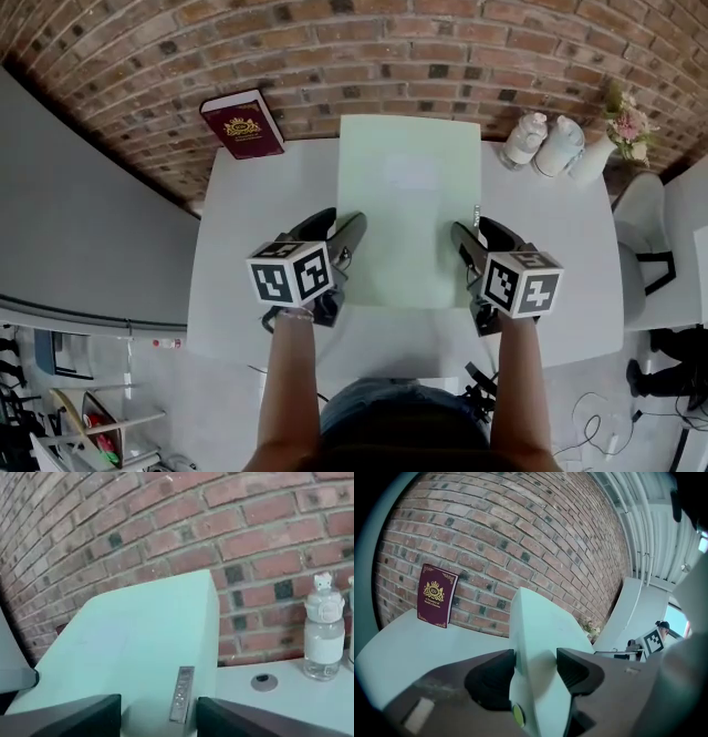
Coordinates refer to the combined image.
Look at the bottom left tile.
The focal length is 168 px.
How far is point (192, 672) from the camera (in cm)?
10.1
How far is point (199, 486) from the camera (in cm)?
30.5
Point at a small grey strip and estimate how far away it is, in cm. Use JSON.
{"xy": [180, 695], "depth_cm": 9.6}
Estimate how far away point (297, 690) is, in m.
0.258
